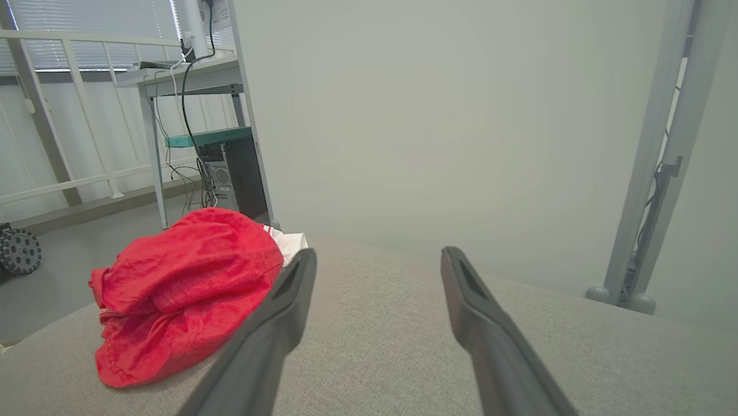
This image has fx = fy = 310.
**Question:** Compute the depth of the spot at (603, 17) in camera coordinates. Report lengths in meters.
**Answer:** 0.445 m

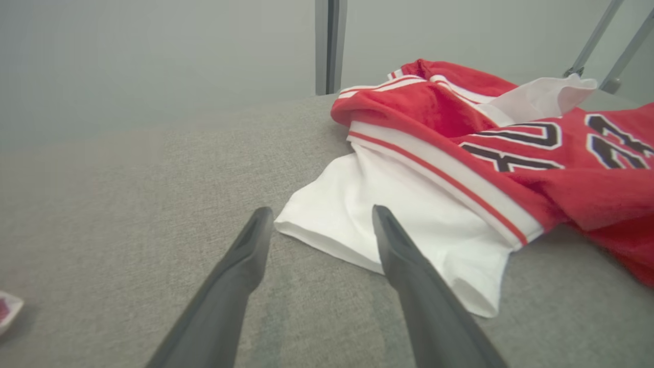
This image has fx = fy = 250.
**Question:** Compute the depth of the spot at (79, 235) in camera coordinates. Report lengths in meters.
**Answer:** 0.146 m

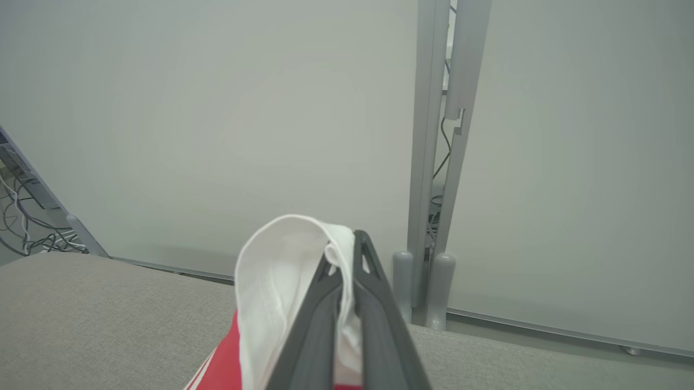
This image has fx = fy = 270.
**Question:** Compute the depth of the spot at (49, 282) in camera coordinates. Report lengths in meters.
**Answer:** 0.338 m

